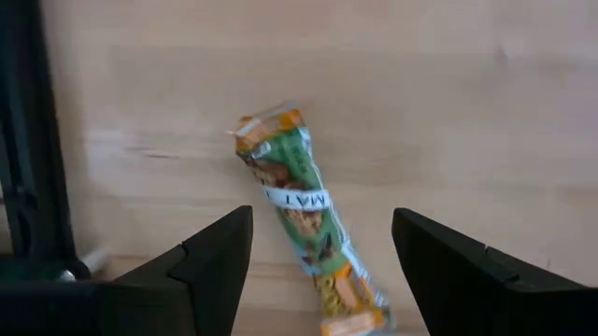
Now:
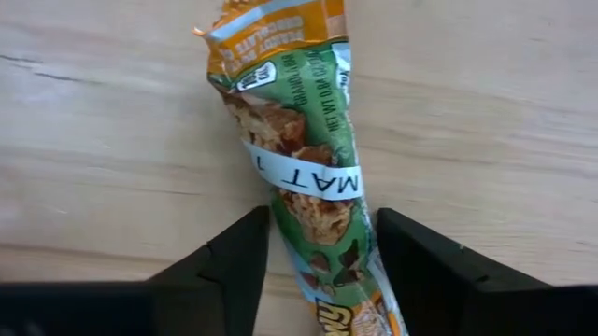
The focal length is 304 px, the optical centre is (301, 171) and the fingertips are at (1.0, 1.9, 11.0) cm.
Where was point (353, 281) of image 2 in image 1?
[331, 257]
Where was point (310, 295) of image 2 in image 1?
[309, 271]
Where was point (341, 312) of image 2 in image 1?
[328, 279]
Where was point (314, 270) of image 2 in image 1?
[308, 253]
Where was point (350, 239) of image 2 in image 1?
[324, 232]
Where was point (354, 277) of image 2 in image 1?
[331, 255]
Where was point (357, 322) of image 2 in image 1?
[338, 285]
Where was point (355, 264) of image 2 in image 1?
[331, 247]
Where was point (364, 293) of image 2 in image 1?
[340, 265]
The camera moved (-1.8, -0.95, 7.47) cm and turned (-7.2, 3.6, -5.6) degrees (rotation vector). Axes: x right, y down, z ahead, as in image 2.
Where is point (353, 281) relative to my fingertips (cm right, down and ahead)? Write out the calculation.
In image 1: (331, 257)
Lens distortion: small
Without the rotation = (331, 257) rotated by (7.2, -3.6, 5.6) degrees = (305, 218)
Shift in y = 218 - 281 = -63 px
Pixels from centre = 218 - 171 = 47 px
Depth = (focal length * move down - pixels from centre * move ahead) / shift = (304 * (-0.95) - 47 * 7.47) / (-63) = (-288.8 - 351.09) / (-63) = -639.89 / (-63) = 10.2 cm
Right of the camera = (x - centre x) * depth / focal length = (353 - 301) * 10.2 / 304 = 1.7 cm
Down from the camera = (y - centre y) * depth / focal length = (281 - 171) * 10.2 / 304 = 3.7 cm
Offset = (right, down, depth) - fingertips = (1.7, 3.7, 10.2) - (1.0, 1.9, 11.0) = (0.7, 1.8, -0.8) cm
Between the fingers? maybe
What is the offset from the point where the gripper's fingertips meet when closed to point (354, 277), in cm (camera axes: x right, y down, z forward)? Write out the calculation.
In image 1: (331, 255)
Lens distortion: small
Without the rotation = (331, 255) rotated by (7.2, -3.6, 5.6) degrees = (305, 216)
Shift in y = 216 - 277 = -61 px
Pixels from centre = 216 - 171 = 45 px
Depth = (focal length * move down - pixels from centre * move ahead) / shift = (304 * (-0.95) - 45 * 7.47) / (-61) = (-288.8 - 336.15) / (-61) = -624.95 / (-61) = 10.2 cm
Right of the camera = (x - centre x) * depth / focal length = (354 - 301) * 10.2 / 304 = 1.8 cm
Down from the camera = (y - centre y) * depth / focal length = (277 - 171) * 10.2 / 304 = 3.6 cm
Offset = (right, down, depth) - fingertips = (1.8, 3.6, 10.2) - (1.0, 1.9, 11.0) = (0.8, 1.7, -0.8) cm
Between the fingers? maybe
